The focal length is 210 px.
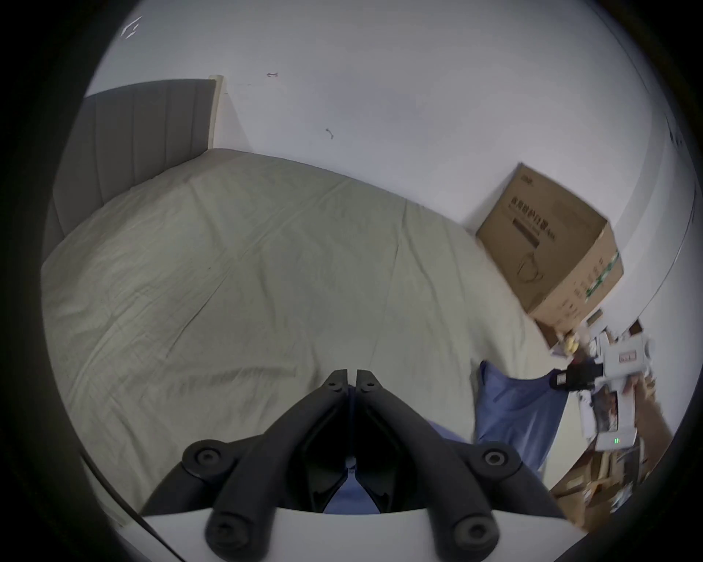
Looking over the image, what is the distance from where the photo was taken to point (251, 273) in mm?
318

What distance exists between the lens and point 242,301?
277 millimetres

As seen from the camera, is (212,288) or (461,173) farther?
(461,173)

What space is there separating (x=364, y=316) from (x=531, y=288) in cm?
73.5

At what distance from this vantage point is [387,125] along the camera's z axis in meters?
0.713

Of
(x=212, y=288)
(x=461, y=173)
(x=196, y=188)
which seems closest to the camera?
(x=212, y=288)

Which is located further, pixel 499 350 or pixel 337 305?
pixel 499 350

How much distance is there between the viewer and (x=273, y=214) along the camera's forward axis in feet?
1.501

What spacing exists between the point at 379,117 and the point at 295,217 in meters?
0.629

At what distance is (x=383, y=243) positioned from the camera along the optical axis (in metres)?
0.529

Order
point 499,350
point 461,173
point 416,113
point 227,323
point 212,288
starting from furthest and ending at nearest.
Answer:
point 461,173, point 416,113, point 499,350, point 212,288, point 227,323

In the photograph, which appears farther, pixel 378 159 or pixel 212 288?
pixel 378 159

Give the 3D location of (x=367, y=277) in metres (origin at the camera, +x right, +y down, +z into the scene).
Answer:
(0.030, -0.008, 0.411)

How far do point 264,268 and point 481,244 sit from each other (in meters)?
1.004

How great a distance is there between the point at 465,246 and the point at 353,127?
0.693 m

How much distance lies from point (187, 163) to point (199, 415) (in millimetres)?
861

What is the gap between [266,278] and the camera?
1.054 ft

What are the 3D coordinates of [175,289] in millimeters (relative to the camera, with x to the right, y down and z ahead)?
(-266, 12, 241)

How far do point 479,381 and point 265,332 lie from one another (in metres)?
0.386

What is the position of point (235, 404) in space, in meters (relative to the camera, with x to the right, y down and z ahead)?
(-0.130, 0.137, 0.182)

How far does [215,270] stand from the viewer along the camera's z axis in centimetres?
29.5

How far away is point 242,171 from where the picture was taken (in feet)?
1.946

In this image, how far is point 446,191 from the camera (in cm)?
89.7
